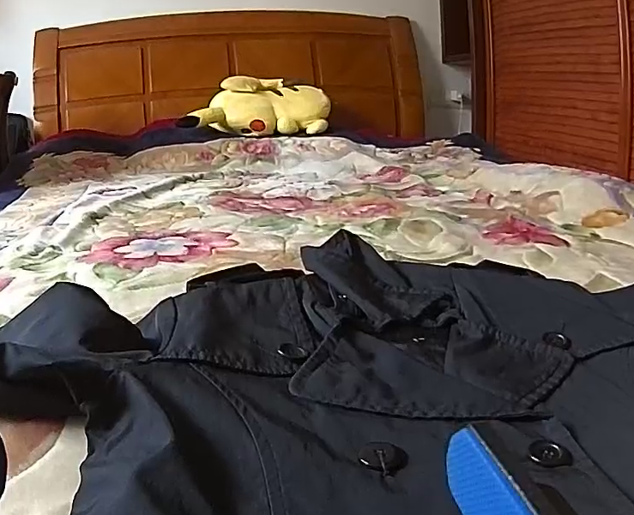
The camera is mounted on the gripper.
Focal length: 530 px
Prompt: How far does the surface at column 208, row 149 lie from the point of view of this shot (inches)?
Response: About 60.4 inches.

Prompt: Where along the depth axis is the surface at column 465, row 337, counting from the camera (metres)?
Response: 0.426 metres or so.

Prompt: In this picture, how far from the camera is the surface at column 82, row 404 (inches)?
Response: About 11.2 inches from the camera.

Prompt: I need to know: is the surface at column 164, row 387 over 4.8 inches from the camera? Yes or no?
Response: yes

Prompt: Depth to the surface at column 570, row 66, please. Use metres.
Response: It's roughly 1.283 metres from the lens.

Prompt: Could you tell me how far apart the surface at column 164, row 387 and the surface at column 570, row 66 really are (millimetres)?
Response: ~1410 millimetres

